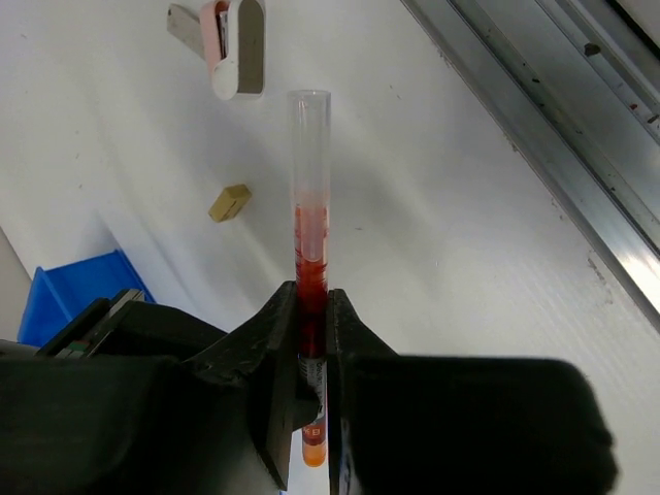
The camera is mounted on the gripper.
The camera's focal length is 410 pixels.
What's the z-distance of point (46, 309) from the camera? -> 18.8in
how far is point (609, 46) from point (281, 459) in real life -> 8.5in
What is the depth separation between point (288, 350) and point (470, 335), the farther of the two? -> 5.9in
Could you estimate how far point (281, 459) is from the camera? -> 3.9in
